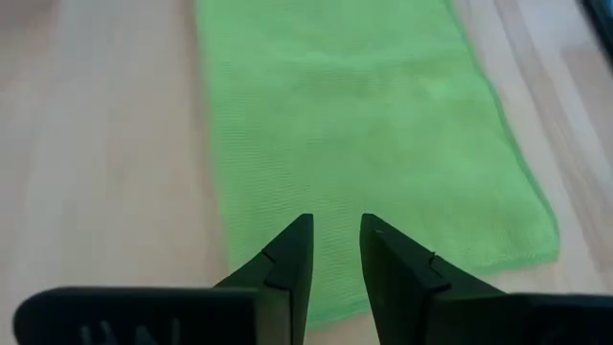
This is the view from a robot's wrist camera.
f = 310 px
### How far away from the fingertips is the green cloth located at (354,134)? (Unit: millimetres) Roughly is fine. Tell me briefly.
I'd put it at 106 millimetres.

